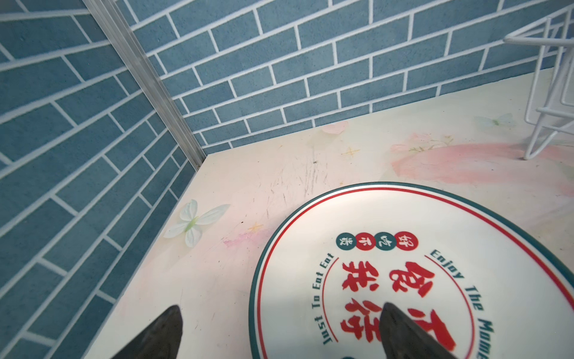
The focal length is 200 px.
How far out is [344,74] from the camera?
400 millimetres

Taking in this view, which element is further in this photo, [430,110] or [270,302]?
[430,110]

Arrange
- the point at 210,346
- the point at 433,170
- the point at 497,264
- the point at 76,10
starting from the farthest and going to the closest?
the point at 76,10 → the point at 433,170 → the point at 210,346 → the point at 497,264

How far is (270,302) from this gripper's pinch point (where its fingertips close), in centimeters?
8.0

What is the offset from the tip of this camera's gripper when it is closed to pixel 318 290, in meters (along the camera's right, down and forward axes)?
(0.034, 0.024, 0.078)

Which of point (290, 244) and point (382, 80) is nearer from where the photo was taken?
point (290, 244)

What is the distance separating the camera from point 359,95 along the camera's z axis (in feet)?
1.389

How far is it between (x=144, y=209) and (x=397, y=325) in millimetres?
438

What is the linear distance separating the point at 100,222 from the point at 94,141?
0.409 feet

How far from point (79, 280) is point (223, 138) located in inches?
14.75

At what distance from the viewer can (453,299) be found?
14.0cm

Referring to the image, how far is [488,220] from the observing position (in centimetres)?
15.3

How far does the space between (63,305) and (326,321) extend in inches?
13.41

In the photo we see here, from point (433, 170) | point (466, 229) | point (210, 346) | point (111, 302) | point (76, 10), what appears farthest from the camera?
point (76, 10)

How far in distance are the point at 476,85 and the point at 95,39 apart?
705 millimetres

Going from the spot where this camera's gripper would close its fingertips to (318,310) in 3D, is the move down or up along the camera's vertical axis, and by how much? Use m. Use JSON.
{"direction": "down", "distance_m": 0.035}

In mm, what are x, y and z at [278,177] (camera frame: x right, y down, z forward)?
(-2, -30, 356)

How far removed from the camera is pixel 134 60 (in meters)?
0.396

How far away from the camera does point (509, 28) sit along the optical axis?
33.2 centimetres

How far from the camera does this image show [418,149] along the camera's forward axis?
297 mm

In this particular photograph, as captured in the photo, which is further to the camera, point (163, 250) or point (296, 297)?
point (163, 250)

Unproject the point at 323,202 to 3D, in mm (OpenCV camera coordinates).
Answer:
(49, 7, 219)

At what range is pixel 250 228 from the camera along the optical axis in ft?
0.955

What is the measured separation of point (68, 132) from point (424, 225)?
47.2 centimetres

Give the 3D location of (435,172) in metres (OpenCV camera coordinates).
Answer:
(0.201, -0.029, 0.259)

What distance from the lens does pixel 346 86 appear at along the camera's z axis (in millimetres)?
414

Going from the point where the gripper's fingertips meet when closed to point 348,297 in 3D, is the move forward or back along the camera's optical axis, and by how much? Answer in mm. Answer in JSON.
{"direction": "forward", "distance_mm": 67}
